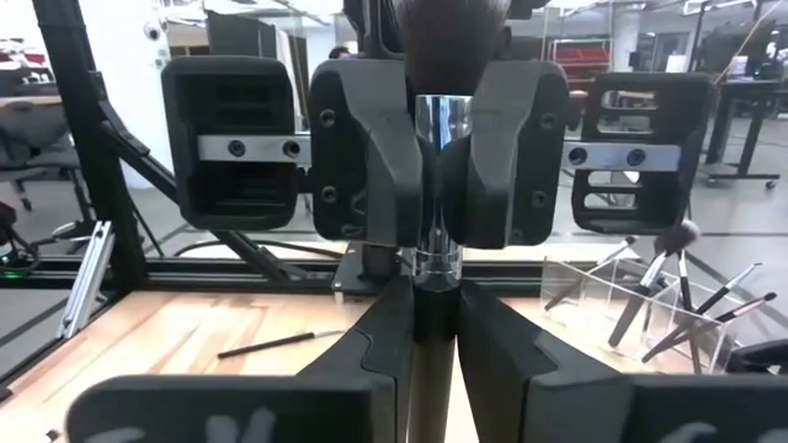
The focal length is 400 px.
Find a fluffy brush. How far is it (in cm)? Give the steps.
Location: (450, 28)
Endpoints: (403, 47), (498, 47)
Span in the image = 498 - 403 = 95 px
Real span ≈ 2.3 cm
Depth = focal length * real span / span in the image = 400 * 2.3 / 95 = 9.7 cm
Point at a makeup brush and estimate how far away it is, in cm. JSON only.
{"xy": [680, 241], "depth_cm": 40.2}
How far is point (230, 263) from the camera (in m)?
0.596
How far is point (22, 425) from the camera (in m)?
0.349
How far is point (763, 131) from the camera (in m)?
4.086
